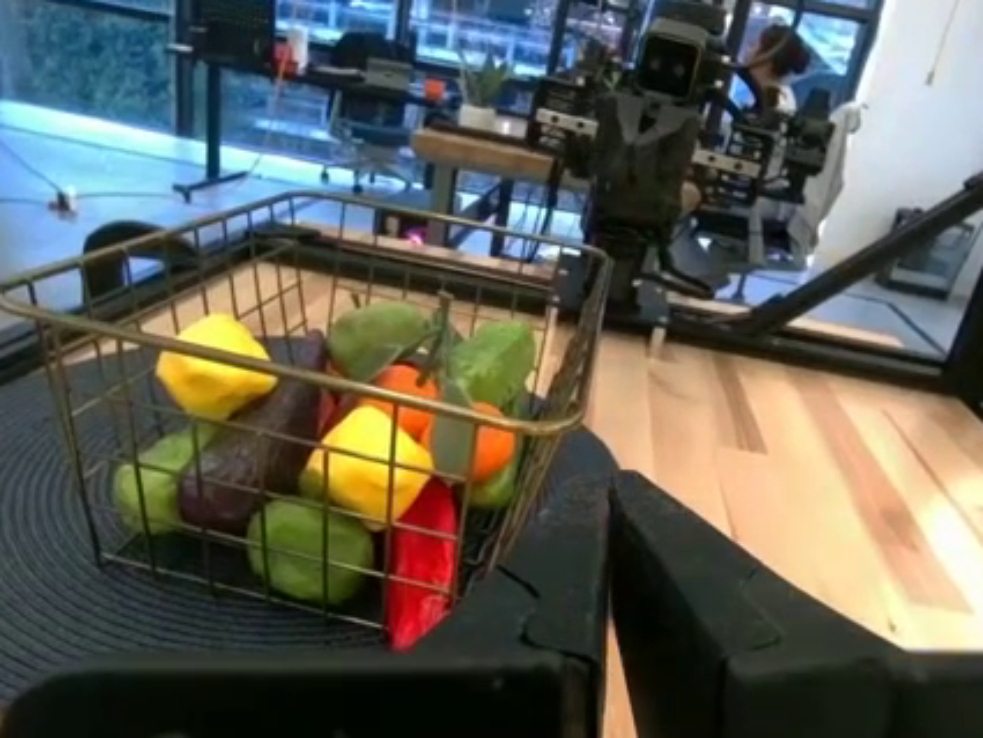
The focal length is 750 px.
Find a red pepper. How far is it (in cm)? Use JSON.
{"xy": [422, 554], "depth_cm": 31.5}
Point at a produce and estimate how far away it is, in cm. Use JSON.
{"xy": [299, 521], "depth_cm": 31.2}
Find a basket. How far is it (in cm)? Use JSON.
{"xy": [283, 262], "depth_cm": 76.9}
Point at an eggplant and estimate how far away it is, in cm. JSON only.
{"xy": [253, 463], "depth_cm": 32.9}
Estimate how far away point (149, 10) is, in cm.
432.4
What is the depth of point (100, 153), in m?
4.519
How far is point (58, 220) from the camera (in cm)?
355.6
